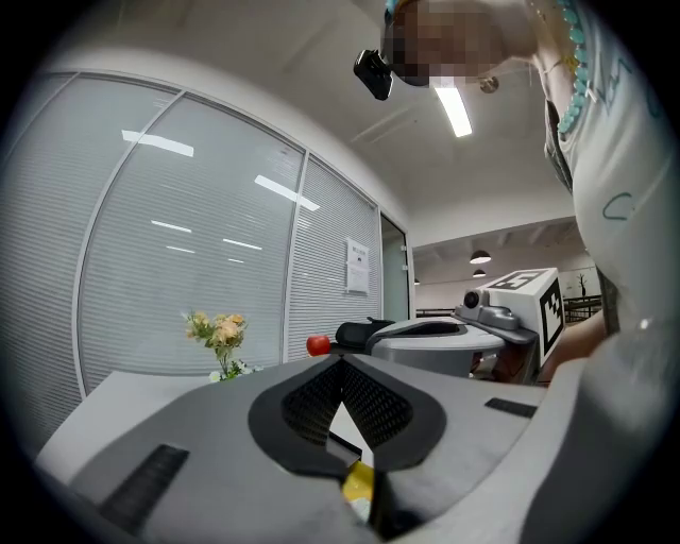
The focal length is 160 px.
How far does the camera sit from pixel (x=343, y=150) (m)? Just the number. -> 1.61
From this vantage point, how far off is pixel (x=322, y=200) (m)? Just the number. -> 1.30
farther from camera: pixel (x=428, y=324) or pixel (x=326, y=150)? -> pixel (x=326, y=150)
